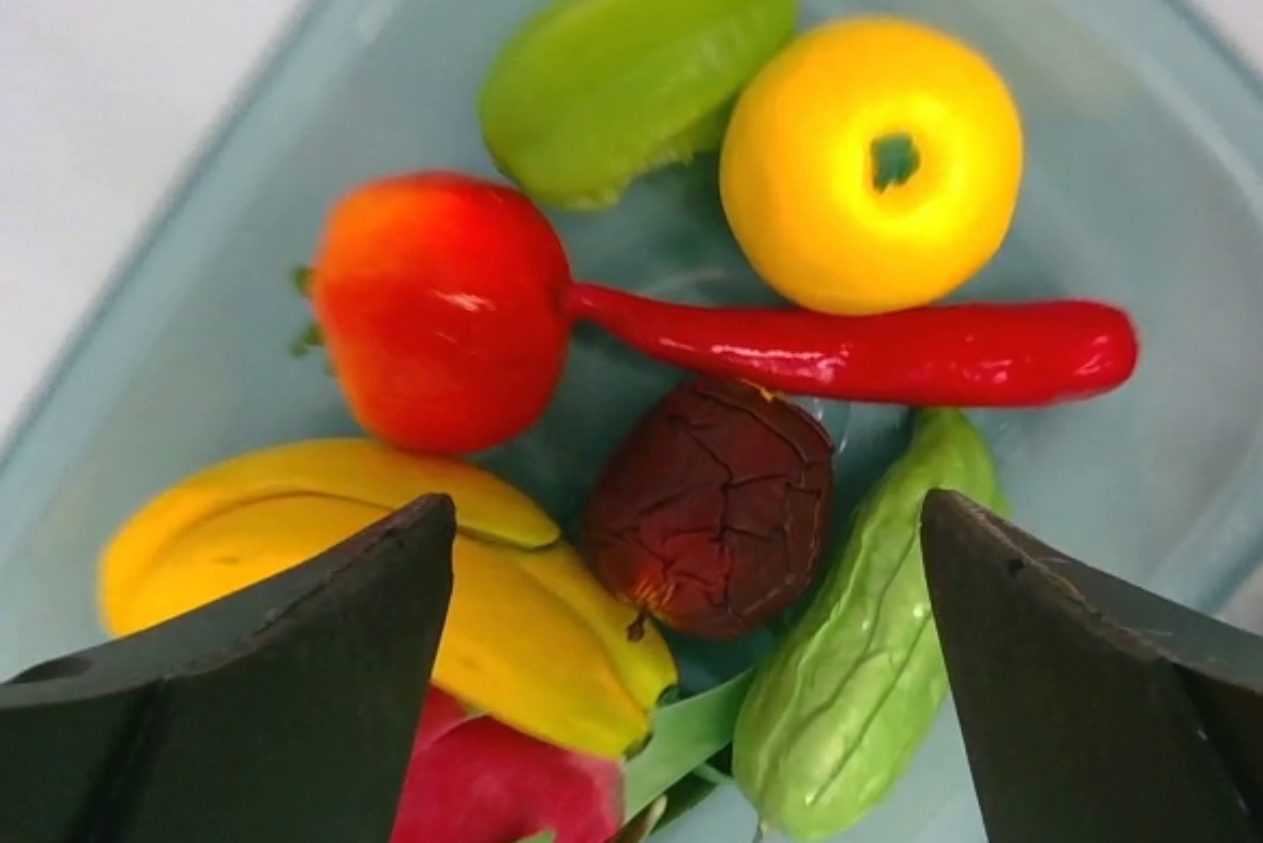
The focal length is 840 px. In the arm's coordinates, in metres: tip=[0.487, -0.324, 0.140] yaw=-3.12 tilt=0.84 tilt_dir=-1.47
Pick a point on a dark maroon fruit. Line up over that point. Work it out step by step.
Dark maroon fruit: pixel (714, 503)
Spot straight below the gripper: (715, 464)
Error right in the picture: about 0.000 m
Error up in the picture: about -0.009 m
Picture right, in the arm's axes = (cos(yaw), sin(yaw)) = (cos(-3.12), sin(-3.12)) = (-1.000, -0.022)
Picture up, in the arm's axes = (-sin(yaw), cos(yaw)) = (0.022, -1.000)
Move = error right * picture right + error up * picture up = 0.000 * (-1.000, -0.022) + (-0.009) * (0.022, -1.000) = (0.000, 0.009) m
Target = tip + move = (0.487, -0.324) + (0.000, 0.009) = (0.487, -0.315) m
Distance to move = sqrt(0.000^2 + 0.009^2) = 0.009 m
Already lined up (within 0.02 m)? 0.009 < 0.02, so yes
